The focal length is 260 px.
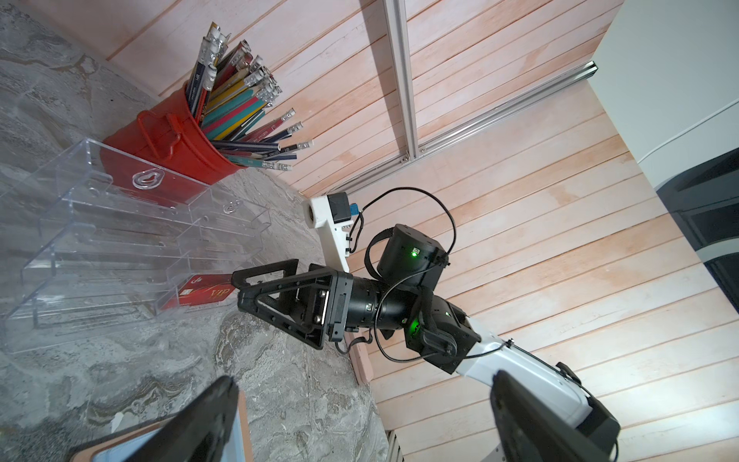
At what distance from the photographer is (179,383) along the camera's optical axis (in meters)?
0.261

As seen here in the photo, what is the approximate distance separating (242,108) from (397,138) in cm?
59.0

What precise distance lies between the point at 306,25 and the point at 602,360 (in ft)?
3.304

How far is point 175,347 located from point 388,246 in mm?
252

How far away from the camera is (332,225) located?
0.284 metres

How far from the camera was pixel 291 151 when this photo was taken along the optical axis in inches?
12.17

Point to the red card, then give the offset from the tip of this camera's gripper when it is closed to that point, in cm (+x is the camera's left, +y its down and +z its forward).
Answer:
(202,295), offset (18.5, 1.1, 20.8)

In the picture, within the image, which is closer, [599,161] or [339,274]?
[339,274]

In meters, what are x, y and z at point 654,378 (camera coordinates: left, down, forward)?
(-0.750, 0.332, 0.659)

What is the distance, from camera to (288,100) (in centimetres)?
52.7

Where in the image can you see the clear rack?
(119, 223)

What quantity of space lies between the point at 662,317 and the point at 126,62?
1.234 meters

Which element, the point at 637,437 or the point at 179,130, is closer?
the point at 179,130

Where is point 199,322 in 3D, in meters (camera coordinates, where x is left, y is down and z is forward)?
(0.193, 0.093, 0.308)

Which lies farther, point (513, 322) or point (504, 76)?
point (513, 322)

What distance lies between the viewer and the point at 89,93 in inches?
11.28

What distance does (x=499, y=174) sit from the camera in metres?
0.828

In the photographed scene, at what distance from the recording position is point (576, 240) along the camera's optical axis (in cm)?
75.6

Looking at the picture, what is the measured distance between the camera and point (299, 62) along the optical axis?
1.533 ft
